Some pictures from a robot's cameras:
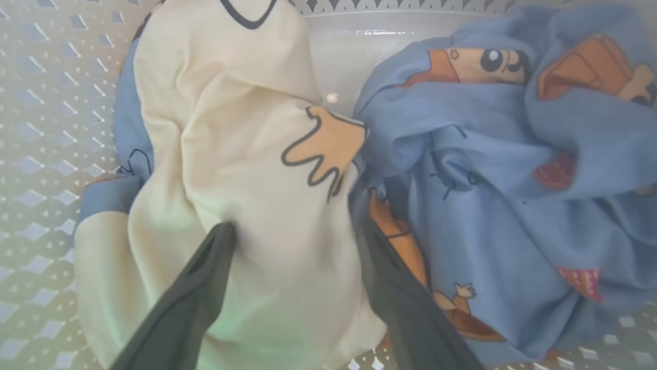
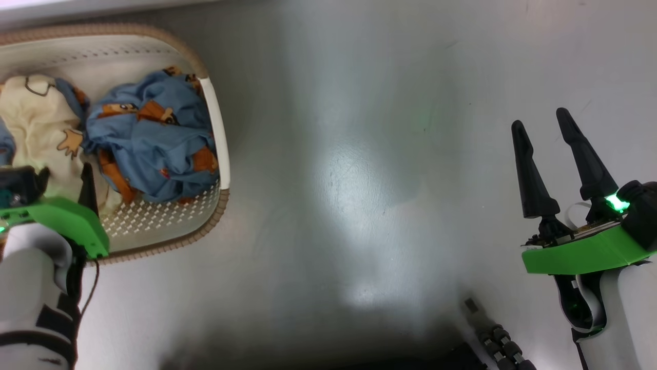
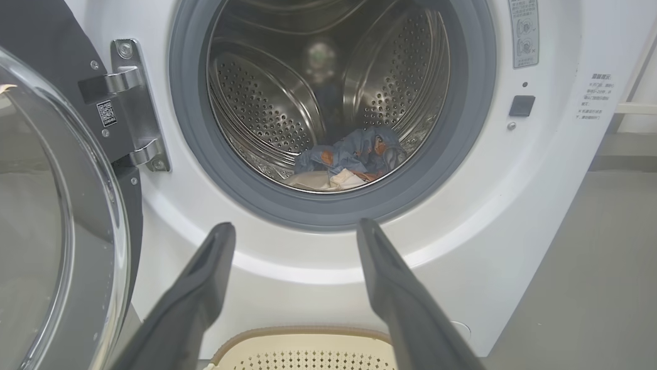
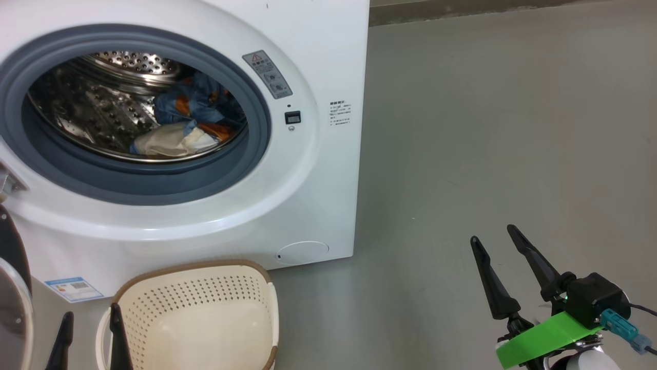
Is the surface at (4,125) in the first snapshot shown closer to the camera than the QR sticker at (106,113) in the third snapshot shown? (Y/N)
Y
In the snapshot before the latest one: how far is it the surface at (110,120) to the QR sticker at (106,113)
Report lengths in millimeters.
6 millimeters
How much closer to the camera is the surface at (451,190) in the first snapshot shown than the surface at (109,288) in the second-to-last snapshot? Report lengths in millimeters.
84 millimeters
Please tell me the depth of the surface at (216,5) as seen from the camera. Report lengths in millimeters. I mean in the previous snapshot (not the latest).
270 millimeters
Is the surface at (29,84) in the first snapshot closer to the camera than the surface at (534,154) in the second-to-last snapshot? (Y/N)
Y
